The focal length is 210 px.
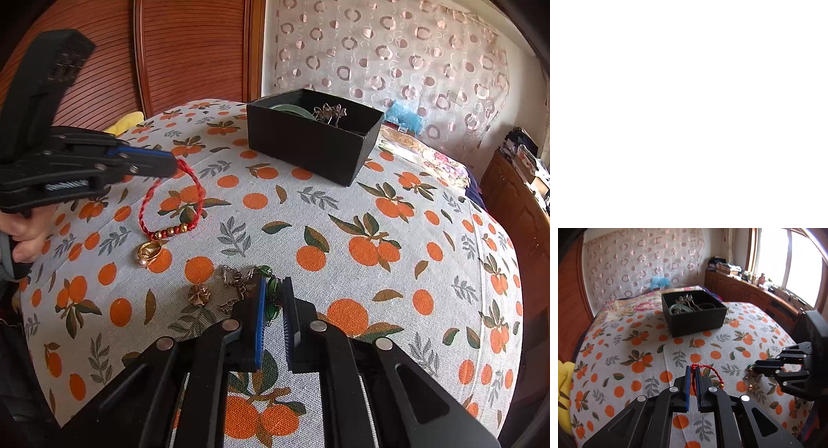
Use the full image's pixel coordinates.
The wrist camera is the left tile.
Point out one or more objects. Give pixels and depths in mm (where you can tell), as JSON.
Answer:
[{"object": "gold pearl ring", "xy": [149, 251]}, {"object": "cloth", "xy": [344, 213], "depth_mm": 175}]

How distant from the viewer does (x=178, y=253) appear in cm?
14.3

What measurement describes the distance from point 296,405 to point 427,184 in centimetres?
27.9

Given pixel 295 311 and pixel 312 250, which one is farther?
pixel 312 250

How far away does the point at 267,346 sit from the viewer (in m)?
0.107

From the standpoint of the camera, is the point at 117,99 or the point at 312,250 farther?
the point at 117,99

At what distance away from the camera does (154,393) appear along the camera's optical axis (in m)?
0.041

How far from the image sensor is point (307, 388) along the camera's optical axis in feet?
0.300

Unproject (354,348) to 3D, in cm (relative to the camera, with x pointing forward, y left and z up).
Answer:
(6.9, -3.1, -4.6)

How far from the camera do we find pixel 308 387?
9.2 centimetres

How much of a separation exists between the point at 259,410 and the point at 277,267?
92 mm

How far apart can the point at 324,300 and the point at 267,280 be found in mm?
38

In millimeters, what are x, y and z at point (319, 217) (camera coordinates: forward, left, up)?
(171, -38, 12)

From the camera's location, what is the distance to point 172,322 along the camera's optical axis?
4.38 inches

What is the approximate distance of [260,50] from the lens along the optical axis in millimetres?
1601

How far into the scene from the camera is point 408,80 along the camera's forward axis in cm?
119.9

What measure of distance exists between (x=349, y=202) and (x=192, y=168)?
0.166 meters

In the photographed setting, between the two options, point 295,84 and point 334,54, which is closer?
point 334,54
